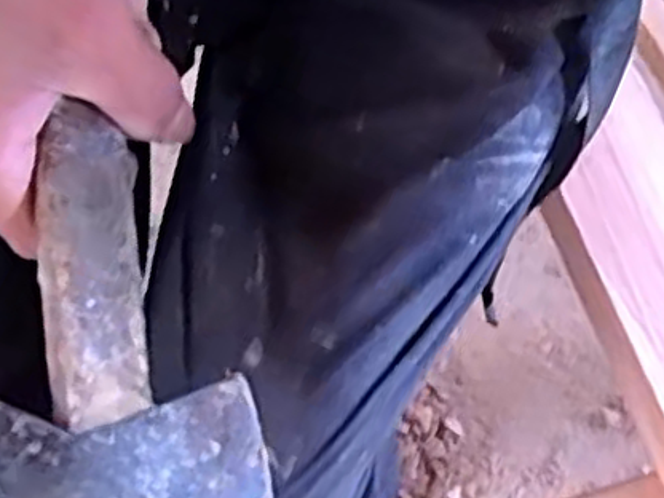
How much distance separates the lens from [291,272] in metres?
0.368

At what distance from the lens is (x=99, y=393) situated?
29.9 cm

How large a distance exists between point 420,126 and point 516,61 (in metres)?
0.044

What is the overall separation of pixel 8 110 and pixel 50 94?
15 millimetres

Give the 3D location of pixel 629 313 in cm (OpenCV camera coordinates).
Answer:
(12.4, 2.7, 40.9)

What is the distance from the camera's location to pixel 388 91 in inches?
14.40

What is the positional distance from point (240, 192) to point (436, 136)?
83 mm

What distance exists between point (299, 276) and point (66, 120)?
0.102 meters

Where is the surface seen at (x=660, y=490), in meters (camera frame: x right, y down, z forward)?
(0.137, 0.101, 0.415)

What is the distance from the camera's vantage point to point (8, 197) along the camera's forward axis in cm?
31.2

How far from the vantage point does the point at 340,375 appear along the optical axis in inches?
14.65

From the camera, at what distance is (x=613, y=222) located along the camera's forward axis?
16.65 inches

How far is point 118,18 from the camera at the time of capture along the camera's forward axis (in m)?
0.301

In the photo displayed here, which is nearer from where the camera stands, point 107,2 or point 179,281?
point 107,2

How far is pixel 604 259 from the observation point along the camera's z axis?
418mm

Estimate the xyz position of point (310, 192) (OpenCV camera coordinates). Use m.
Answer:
(-0.008, -0.022, 0.370)

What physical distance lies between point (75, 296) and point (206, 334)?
8.0cm

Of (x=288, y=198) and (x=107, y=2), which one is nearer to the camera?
(x=107, y=2)

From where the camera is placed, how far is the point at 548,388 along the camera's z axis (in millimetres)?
924

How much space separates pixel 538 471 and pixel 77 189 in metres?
0.678
